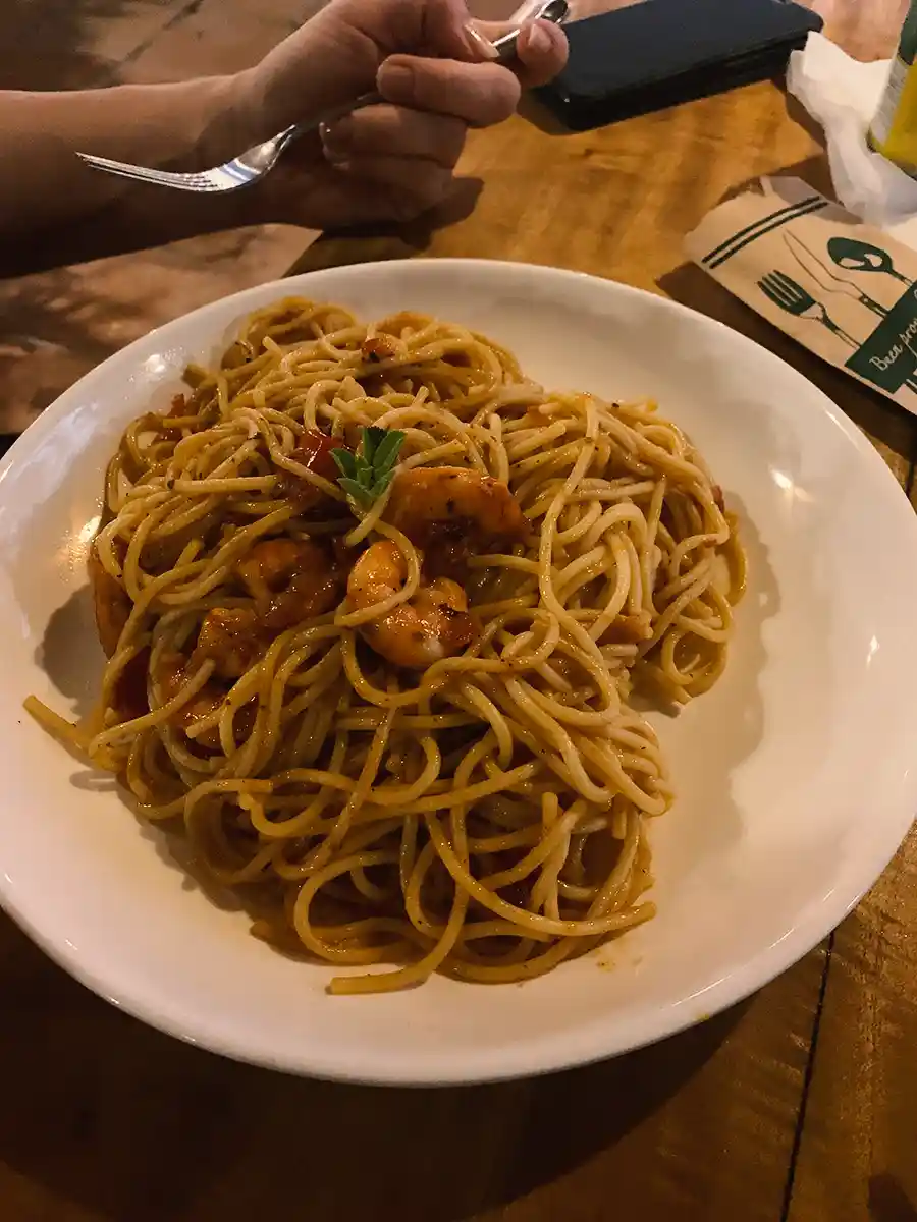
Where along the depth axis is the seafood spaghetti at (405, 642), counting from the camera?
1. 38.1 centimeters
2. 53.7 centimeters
1. 38.1 centimeters
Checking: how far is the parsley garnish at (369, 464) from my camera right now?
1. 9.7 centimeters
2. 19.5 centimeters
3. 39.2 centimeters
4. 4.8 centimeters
3. 39.2 centimeters
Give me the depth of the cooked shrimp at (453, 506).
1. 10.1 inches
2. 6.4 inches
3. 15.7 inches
3. 15.7 inches
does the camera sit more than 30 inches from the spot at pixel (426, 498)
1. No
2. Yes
1. No
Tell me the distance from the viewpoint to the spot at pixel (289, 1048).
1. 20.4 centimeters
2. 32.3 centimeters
2. 32.3 centimeters
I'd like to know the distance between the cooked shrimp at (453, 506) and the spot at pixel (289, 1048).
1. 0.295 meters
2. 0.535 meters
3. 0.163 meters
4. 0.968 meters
3. 0.163 meters
